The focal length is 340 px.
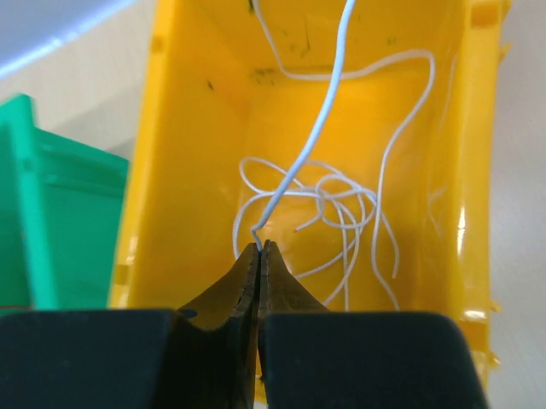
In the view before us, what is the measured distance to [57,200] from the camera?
0.467 feet

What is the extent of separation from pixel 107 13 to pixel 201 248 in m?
0.209

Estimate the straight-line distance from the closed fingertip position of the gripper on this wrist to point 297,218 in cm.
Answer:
3.6

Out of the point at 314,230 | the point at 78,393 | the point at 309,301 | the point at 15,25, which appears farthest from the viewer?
the point at 15,25

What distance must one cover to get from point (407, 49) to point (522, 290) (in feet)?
0.395

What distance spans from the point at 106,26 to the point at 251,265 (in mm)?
235

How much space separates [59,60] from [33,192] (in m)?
0.174

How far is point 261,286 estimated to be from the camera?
0.096 metres

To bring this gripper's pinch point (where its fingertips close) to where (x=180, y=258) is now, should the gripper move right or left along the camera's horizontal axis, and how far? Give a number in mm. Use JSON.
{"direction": "left", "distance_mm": 35}

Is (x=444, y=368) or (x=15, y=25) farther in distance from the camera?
(x=15, y=25)

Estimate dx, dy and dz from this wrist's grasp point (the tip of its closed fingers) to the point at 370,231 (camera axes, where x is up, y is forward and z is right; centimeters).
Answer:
(0.7, 1.7, 5.3)

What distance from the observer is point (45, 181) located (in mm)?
140

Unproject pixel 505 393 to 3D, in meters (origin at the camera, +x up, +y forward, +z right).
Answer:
(-0.082, 0.146, 0.101)

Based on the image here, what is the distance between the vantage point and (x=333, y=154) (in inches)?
6.98

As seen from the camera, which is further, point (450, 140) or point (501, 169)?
point (501, 169)

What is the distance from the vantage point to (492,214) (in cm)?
15.6

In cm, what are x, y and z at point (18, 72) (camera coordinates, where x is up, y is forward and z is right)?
(10.9, 26.9, -20.7)

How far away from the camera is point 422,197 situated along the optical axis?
5.98 inches

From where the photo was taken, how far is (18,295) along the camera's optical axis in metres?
0.218

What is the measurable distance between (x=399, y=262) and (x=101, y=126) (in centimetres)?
21.2

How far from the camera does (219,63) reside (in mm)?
159

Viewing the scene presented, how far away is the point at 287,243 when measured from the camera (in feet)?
0.586

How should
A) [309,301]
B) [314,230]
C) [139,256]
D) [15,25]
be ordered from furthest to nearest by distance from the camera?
[15,25]
[314,230]
[139,256]
[309,301]

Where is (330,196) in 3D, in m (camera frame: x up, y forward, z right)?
(0.005, 0.174, 0.029)

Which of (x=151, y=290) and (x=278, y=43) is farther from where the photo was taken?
(x=278, y=43)

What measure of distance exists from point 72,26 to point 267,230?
0.753 feet

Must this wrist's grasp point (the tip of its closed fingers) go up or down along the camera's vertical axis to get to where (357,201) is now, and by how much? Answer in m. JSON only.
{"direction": "up", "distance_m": 0.022}
